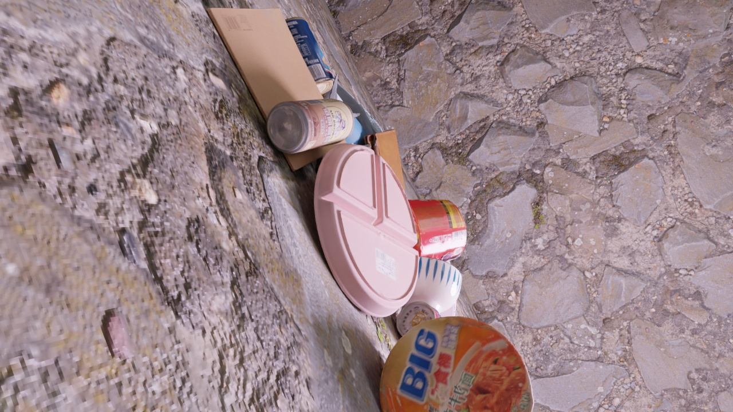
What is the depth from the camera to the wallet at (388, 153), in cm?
103.0
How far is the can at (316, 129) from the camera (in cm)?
63.3
